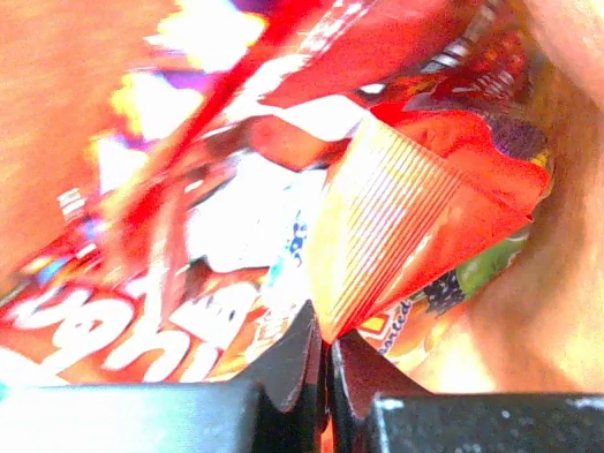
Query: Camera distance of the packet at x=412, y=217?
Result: roughly 107 millimeters
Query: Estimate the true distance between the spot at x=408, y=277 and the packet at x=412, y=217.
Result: roughly 16 millimeters
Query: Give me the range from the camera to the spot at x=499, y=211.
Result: roughly 114 millimeters
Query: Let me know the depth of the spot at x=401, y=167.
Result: roughly 104 millimeters
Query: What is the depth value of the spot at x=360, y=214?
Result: roughly 106 millimeters
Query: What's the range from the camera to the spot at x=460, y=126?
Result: roughly 121 millimeters
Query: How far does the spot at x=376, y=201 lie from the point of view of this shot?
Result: roughly 105 millimeters
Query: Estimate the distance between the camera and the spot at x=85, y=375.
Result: roughly 165 millimeters
